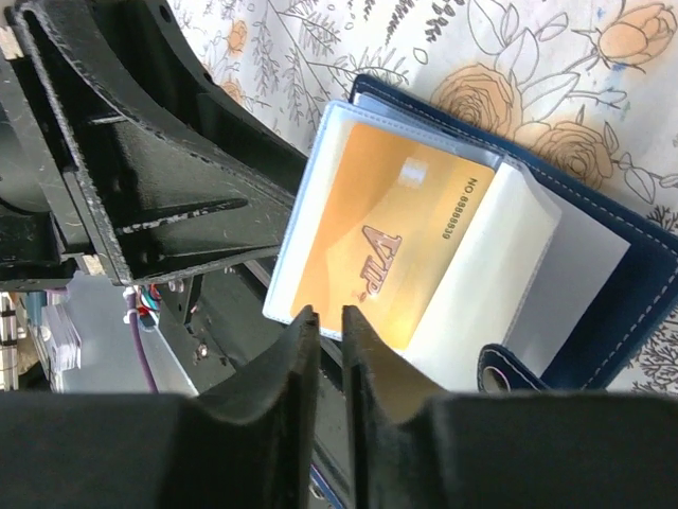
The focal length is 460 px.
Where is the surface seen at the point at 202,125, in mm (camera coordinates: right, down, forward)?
(-58, -55, 194)

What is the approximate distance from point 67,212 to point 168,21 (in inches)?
3.65

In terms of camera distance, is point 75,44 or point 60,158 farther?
point 60,158

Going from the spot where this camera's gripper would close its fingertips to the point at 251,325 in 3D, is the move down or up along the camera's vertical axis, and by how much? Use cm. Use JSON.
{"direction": "down", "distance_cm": 2.6}

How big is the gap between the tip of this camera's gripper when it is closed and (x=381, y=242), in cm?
3.2

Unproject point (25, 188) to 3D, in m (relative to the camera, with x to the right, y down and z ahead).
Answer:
(-0.127, -0.027, 0.184)

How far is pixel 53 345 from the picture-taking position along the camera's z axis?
0.62 metres

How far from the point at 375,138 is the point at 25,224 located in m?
0.27

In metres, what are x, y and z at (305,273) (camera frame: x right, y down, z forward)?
(-0.012, 0.006, 0.159)

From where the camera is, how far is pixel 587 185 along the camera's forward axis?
0.482ft

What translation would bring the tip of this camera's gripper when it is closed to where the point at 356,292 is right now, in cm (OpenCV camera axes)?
(0.9, -0.7, 1.3)

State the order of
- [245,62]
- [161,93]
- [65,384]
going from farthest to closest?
[65,384] > [245,62] > [161,93]

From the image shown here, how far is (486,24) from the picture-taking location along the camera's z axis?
0.545ft

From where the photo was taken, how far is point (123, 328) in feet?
1.60

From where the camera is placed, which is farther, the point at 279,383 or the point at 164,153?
the point at 164,153

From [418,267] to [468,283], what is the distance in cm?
1.8

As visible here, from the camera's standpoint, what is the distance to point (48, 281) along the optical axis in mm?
326

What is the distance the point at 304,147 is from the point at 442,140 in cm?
10.6

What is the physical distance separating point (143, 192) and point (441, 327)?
0.402 ft

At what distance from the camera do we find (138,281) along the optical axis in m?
0.18

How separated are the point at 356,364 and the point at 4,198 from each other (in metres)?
0.18

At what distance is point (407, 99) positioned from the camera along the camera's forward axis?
0.19 metres

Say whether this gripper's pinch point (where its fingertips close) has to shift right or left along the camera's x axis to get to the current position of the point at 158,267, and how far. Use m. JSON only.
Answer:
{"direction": "left", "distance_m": 0.071}

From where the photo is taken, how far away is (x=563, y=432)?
0.03 m

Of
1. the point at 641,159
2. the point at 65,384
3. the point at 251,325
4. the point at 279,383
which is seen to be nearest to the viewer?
the point at 279,383

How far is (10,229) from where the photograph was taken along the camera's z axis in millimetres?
292
